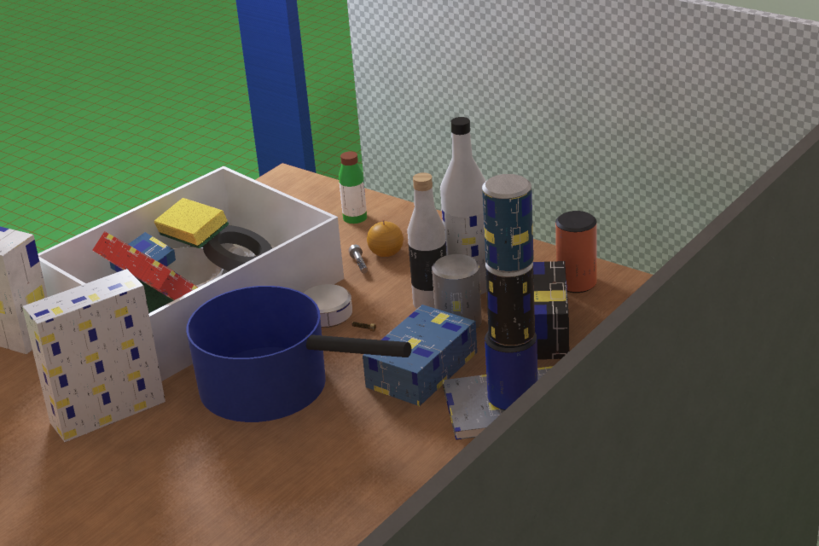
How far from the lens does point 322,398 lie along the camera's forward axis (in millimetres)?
2247

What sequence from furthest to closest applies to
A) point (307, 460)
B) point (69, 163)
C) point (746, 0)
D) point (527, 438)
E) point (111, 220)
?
1. point (746, 0)
2. point (69, 163)
3. point (111, 220)
4. point (307, 460)
5. point (527, 438)

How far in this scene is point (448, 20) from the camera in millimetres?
2838

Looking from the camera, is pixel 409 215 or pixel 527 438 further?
pixel 409 215

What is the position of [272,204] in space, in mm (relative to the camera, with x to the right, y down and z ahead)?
(-237, -119, 2592)

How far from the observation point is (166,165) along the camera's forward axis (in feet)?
16.083

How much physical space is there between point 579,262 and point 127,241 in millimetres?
770

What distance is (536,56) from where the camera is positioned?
2749mm

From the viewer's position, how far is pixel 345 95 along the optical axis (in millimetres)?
5286

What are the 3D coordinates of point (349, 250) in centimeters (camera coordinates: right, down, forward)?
(-10.4, -3.9, 258.9)

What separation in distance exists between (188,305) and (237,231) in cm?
28.9

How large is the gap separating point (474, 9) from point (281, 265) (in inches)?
27.01

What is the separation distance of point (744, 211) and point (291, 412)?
0.739 m

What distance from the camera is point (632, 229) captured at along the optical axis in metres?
2.796

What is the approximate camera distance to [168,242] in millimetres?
2625

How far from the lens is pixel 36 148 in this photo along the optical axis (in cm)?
508.0

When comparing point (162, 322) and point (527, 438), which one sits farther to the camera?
point (162, 322)
